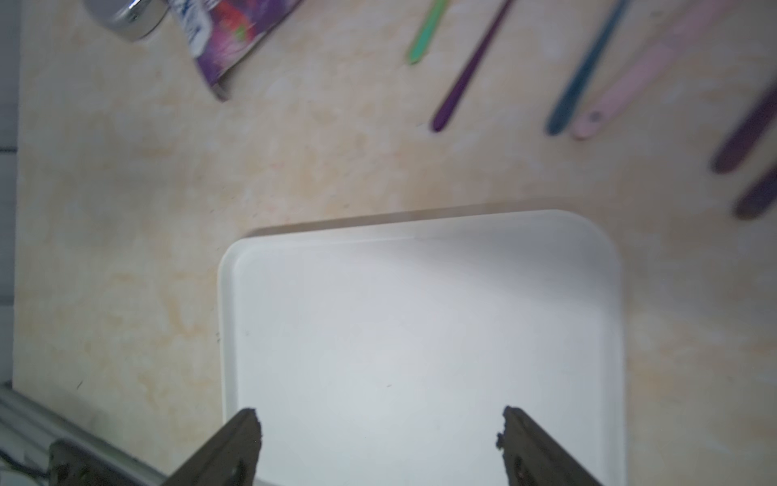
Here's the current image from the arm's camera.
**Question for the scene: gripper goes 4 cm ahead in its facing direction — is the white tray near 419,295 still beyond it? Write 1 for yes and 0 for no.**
1

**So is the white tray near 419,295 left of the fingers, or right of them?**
From what I can see, right.

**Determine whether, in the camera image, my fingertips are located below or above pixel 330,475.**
In the camera image, the fingertips are above pixel 330,475.

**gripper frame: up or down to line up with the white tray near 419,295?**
The gripper should go down.

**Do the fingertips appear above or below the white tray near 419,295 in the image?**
In the image, the fingertips are below the white tray near 419,295.

